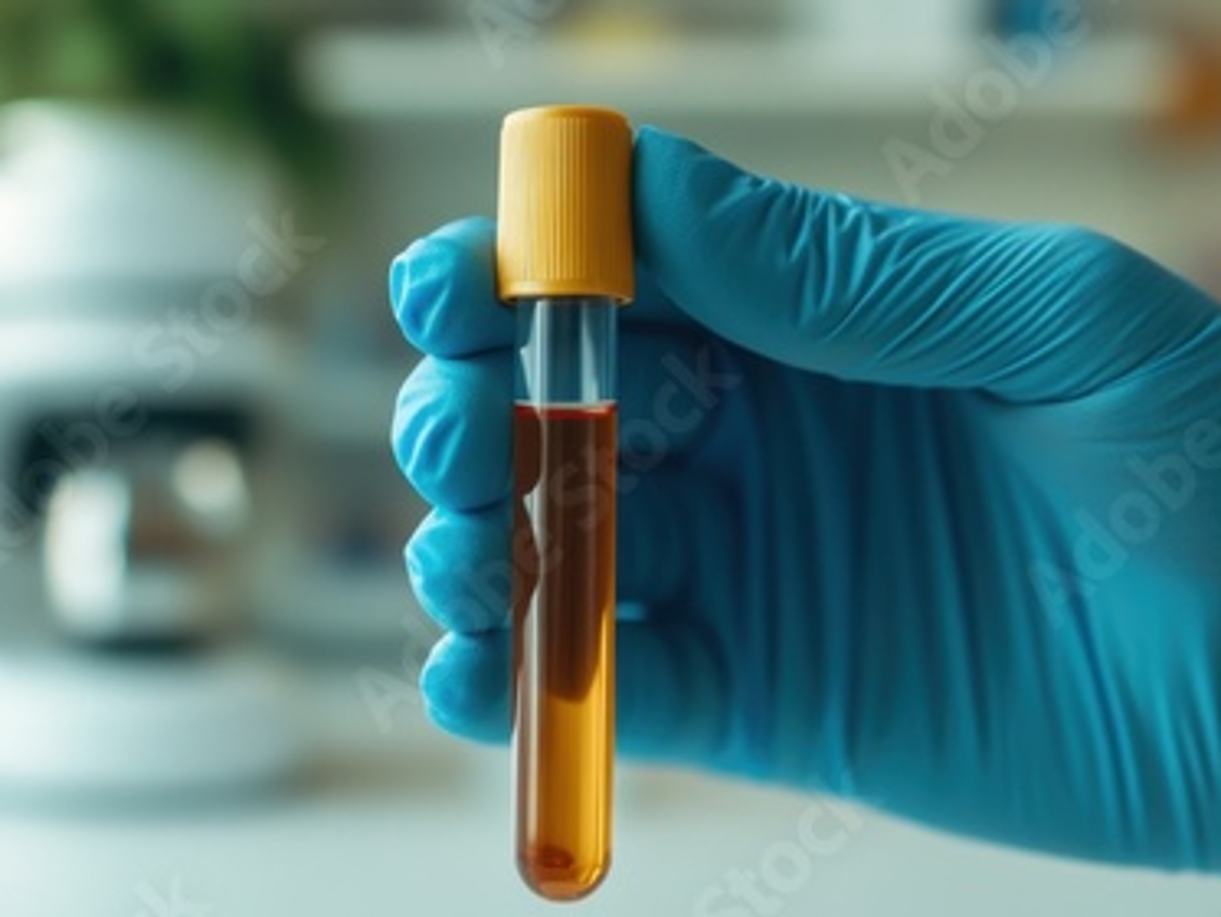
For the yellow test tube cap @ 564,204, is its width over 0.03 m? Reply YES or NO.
NO
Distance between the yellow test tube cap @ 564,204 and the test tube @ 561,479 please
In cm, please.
~4.2 cm
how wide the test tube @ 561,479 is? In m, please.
~0.014 m
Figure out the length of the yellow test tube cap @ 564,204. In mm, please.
~27 mm
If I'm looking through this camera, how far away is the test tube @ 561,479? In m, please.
~0.368 m
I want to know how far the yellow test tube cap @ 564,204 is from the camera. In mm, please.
~355 mm
